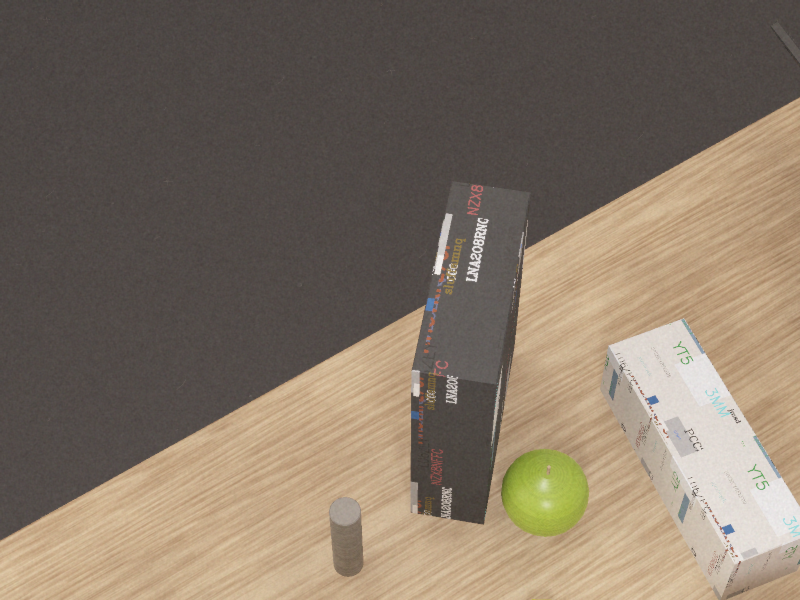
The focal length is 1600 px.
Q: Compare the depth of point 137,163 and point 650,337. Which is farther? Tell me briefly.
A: Probably point 137,163.
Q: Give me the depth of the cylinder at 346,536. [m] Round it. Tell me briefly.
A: I'd say 1.2 m.
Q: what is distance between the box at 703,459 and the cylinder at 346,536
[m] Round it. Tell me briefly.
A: ~0.3 m
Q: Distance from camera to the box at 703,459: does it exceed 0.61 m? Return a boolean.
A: true
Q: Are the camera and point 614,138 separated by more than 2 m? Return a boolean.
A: true
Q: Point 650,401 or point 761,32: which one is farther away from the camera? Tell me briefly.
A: Point 761,32 is farther.
